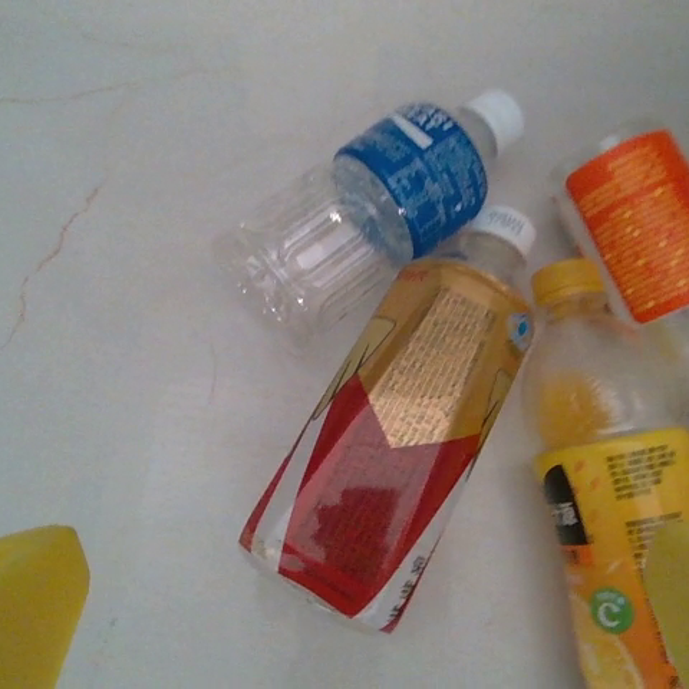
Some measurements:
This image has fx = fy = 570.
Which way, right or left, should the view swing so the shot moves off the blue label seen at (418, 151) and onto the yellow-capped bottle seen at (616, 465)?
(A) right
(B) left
(A)
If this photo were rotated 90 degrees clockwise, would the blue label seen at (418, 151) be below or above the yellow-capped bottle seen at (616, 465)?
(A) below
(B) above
(B)
